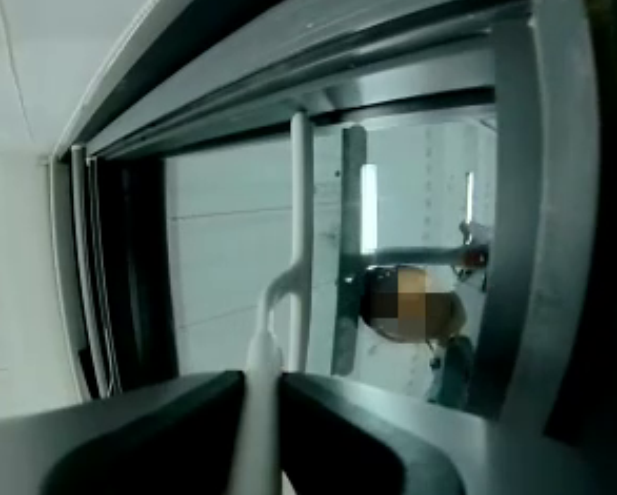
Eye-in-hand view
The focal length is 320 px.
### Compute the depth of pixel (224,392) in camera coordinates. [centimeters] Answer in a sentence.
The depth of pixel (224,392) is 8.9 centimeters.

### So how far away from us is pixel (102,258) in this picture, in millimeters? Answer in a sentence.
Pixel (102,258) sits 581 millimeters from the camera.

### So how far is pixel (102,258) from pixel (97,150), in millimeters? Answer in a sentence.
The real-world distance between pixel (102,258) and pixel (97,150) is approximately 235 millimeters.

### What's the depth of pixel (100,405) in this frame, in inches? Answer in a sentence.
From where the picture was taken, pixel (100,405) is about 2.5 inches away.

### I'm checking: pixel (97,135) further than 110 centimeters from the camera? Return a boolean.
False

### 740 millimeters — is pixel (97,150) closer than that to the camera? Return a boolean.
True

